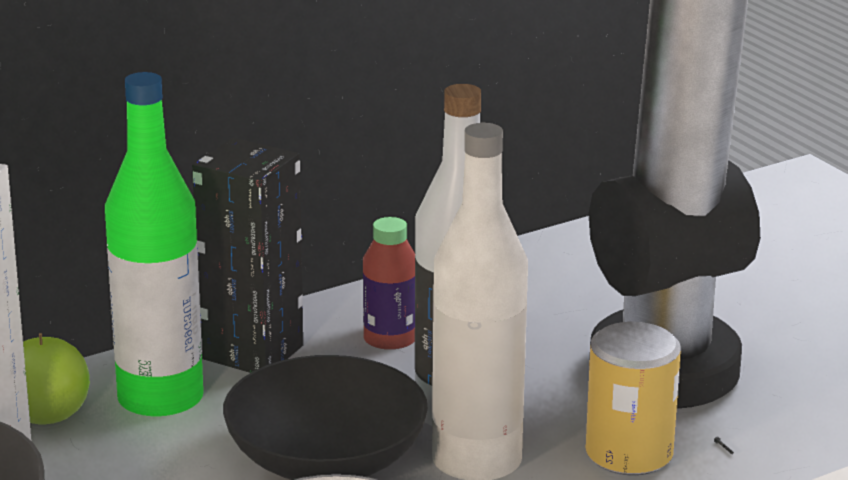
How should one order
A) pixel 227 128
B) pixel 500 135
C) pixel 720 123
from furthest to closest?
1. pixel 227 128
2. pixel 720 123
3. pixel 500 135

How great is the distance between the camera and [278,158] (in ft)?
6.329

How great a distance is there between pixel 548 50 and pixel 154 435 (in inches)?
31.70

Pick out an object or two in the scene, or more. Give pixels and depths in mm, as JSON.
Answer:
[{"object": "bottle", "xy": [389, 287], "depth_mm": 1995}]

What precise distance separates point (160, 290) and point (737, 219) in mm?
496

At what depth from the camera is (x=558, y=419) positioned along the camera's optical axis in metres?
1.917

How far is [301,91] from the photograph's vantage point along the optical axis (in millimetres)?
2334

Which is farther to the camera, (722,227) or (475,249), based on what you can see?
(722,227)

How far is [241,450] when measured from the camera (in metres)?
1.814

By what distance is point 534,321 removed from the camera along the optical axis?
2074 millimetres

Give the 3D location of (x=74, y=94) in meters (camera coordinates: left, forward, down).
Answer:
(0.347, 2.189, -0.144)

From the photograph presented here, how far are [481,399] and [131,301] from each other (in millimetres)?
314

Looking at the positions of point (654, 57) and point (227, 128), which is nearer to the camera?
point (654, 57)

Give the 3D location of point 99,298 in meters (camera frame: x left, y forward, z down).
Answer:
(0.338, 2.301, 0.061)

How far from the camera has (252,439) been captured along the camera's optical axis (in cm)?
185.6

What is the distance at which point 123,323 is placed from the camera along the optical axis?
1.886 m

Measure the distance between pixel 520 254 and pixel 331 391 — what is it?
0.247 metres

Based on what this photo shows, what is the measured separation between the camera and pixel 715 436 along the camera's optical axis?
1894mm
